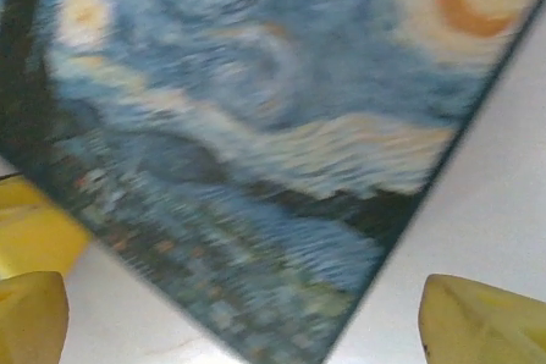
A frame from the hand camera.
Looking down the gripper's axis, the fingertips are behind the tin located at 240,101 by 49 millimetres.
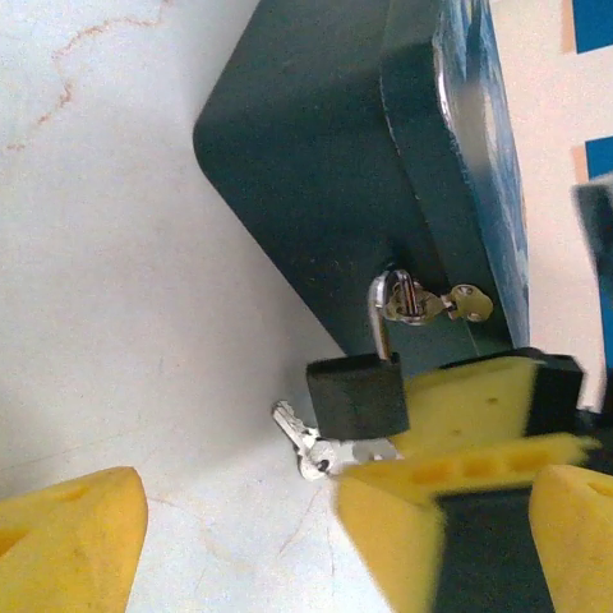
Looking down the gripper's axis, the fingertips are behind the padlock located at 358,396 by 65 millimetres.
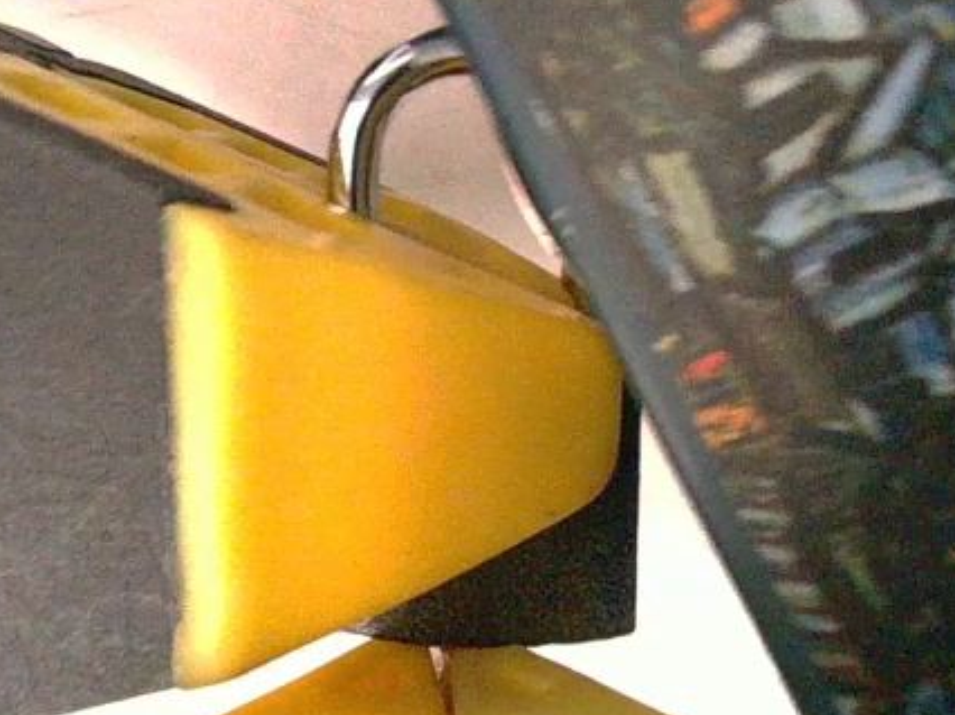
Looking down the gripper's axis, the fingertips are behind the thin looped shackle located at 377,108 by 13 millimetres.
